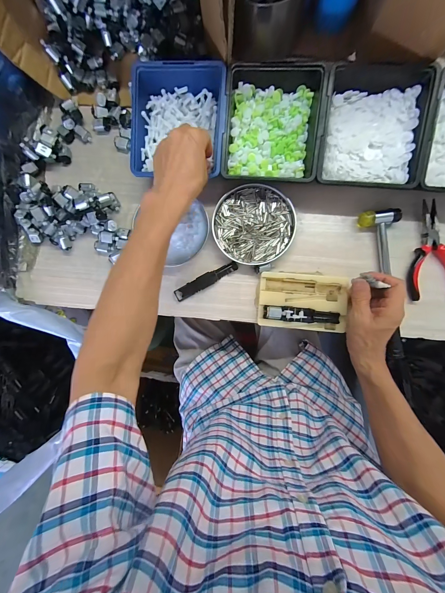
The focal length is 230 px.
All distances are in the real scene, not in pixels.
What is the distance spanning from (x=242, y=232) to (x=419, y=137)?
28.1cm

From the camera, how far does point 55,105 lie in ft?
1.369

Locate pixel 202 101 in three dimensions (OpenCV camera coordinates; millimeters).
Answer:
(-34, -325, 365)

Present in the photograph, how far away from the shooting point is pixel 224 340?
53.6cm

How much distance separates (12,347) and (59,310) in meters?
0.206

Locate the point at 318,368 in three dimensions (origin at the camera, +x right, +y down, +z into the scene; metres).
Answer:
(0.190, 0.141, 0.466)

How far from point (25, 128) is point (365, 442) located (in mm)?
842

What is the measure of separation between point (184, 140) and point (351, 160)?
0.256 metres

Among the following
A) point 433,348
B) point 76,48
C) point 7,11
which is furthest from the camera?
point 433,348

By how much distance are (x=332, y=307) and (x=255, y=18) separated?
18.55 inches

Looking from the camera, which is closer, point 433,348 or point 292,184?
point 292,184

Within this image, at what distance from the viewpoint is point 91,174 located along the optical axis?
41.4 centimetres

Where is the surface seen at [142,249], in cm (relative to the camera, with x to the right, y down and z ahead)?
(-8.8, -5.3, 24.4)

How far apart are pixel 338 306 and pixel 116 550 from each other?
0.371 metres

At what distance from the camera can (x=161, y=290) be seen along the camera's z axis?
39.5 cm

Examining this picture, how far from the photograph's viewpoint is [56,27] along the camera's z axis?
1.181 feet

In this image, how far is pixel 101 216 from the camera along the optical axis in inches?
14.61

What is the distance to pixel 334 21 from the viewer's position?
358 millimetres

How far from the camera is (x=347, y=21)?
1.192 feet

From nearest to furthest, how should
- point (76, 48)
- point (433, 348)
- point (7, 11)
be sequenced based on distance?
point (7, 11)
point (76, 48)
point (433, 348)

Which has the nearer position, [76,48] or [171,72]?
[171,72]

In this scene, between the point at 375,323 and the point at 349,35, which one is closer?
the point at 375,323

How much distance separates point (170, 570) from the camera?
0.178m
